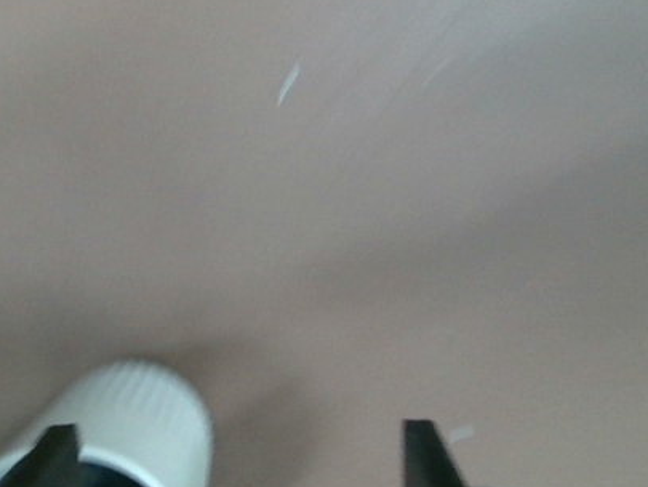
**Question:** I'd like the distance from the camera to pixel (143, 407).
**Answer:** Around 24.0 centimeters.

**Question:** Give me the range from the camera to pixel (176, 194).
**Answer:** 27.1 centimeters or so.

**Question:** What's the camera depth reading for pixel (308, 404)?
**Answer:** I'd say 28.8 centimeters.

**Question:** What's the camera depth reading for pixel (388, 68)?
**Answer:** Roughly 27.0 centimeters.

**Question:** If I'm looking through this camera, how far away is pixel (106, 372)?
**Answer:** The camera is 26.9 centimeters from pixel (106, 372).

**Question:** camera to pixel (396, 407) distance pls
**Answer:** Approximately 29.1 centimeters.

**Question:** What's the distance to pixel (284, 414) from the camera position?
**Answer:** Roughly 28.8 centimeters from the viewpoint.

